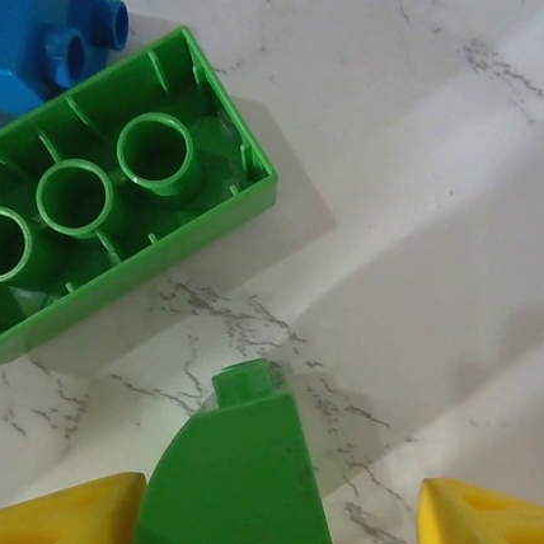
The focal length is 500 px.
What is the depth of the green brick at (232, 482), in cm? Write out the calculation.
Actual size ≈ 2.6 cm
Edge pixels: (141, 507), (312, 462)
Apparent size = √((312 - 141)² + (507 - 462)²) = 177 px
Distance = focal length · actual size / apparent size = 500 · 2.6 / 177 = 7.3 cm
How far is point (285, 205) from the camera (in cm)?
10.8
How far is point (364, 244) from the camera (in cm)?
10.8
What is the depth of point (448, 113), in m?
0.110
